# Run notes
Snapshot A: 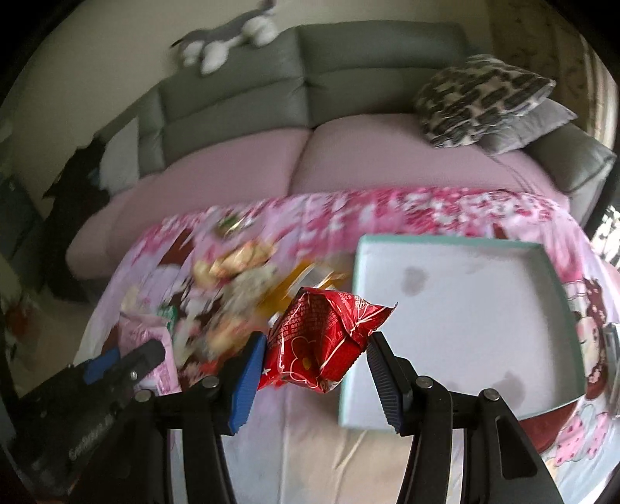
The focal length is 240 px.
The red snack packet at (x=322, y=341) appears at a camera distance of 10.7 cm.
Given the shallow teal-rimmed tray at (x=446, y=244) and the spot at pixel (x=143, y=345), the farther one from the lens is the shallow teal-rimmed tray at (x=446, y=244).
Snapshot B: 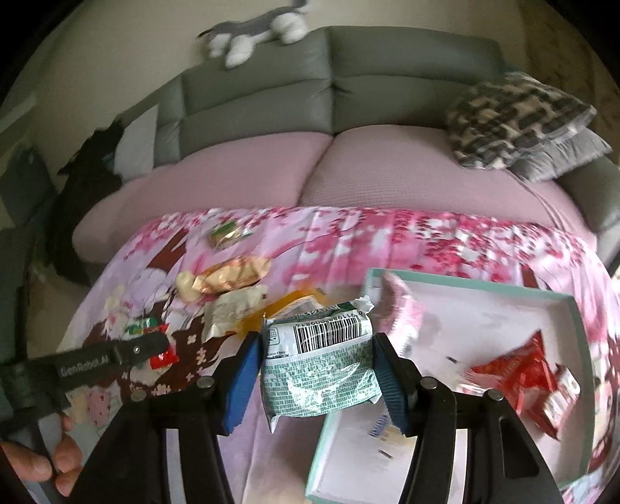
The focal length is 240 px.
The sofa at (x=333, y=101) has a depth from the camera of 74.9 cm.
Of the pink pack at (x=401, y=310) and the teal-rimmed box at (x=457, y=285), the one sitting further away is the teal-rimmed box.
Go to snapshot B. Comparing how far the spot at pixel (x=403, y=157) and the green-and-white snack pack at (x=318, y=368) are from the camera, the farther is the spot at pixel (x=403, y=157).
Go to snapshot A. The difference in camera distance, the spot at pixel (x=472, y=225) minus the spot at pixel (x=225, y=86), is -44.2 cm.
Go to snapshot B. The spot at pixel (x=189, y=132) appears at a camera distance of 90.1 cm.
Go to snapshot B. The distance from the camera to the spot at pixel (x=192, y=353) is 24.3 cm.
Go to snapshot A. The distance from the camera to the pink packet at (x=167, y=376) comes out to 15.1 cm.
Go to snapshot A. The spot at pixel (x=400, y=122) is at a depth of 60.3 cm.
